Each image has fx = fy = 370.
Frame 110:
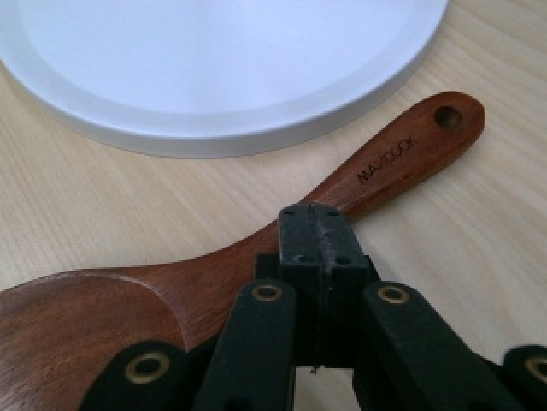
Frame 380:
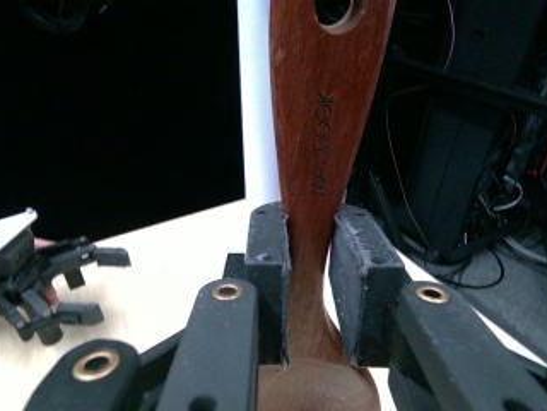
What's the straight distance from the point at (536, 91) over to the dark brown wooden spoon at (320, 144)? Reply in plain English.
As the crow flies, the point at (536, 91) to the dark brown wooden spoon at (320, 144) is 1582 millimeters.
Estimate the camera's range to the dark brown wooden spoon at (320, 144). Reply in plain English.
The camera sees the dark brown wooden spoon at (320, 144) at a depth of 79 millimeters.
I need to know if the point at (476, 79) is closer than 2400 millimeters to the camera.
Yep
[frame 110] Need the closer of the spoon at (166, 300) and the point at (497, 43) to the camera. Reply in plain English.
Looking at the spoon at (166, 300) and the point at (497, 43), what sits nearer the lens is the spoon at (166, 300).
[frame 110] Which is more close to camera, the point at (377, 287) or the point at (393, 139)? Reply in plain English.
From the camera's viewpoint, the closer of the point at (377, 287) and the point at (393, 139) is the point at (377, 287).
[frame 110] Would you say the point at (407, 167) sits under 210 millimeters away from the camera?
Yep
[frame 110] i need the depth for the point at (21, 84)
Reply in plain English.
The scene depth at the point at (21, 84) is 144 millimeters.
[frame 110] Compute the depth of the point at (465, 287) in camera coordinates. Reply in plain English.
Measured from the camera, the point at (465, 287) is 118 millimeters away.
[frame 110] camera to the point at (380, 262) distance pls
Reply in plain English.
The depth of the point at (380, 262) is 122 millimeters.
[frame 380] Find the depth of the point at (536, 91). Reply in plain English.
Looking through the camera, the point at (536, 91) is about 1308 millimeters away.
